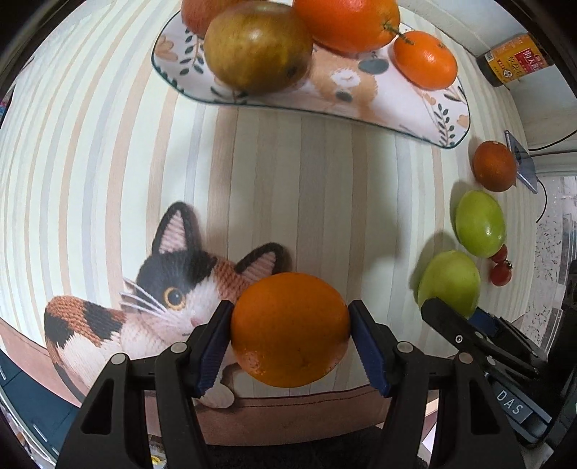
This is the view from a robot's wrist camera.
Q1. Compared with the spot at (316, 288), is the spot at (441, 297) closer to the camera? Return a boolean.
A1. false

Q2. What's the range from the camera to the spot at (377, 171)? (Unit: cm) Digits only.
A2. 14.8

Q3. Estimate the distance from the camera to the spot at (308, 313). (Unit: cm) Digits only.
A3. 9.3

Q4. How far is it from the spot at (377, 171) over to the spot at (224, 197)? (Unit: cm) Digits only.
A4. 11.0

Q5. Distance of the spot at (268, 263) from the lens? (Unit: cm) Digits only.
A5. 14.1

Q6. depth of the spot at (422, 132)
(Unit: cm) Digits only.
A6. 13.4

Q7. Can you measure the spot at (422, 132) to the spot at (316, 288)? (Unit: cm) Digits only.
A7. 14.5

